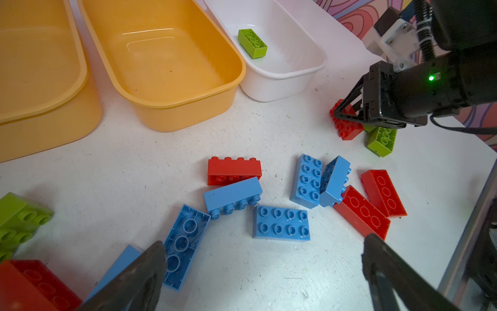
Which statement about distance from the camera is true: the lime green lego seen at (249,40) is nearer or the blue brick seen at (278,224) is nearer? the blue brick is nearer
If you index the photo as a matrix with rows counted from the top, does the lime green lego seen at (249,40) sit in a later row than the blue brick seen at (278,224)? no
To stretch a string straight from the camera to one object, which needs the shorter string, the blue brick seen at (278,224) or the lime green lego seen at (249,40)? the blue brick
